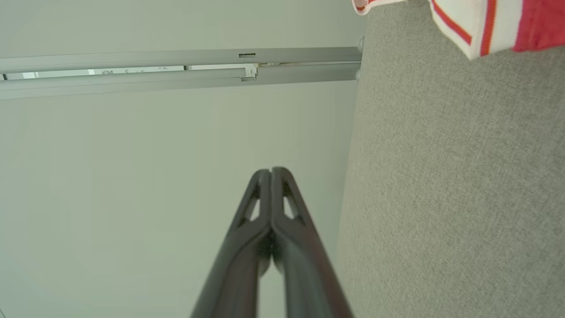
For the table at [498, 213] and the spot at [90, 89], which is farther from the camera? The spot at [90, 89], it's more distant.
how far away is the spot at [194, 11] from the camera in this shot About 0.56 m from the camera.
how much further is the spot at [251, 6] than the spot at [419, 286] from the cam By about 0.29 m.
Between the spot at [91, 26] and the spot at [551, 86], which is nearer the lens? The spot at [551, 86].
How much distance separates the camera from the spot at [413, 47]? 0.27 m, roughly.
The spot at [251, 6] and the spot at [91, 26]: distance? Close to 0.28 m.
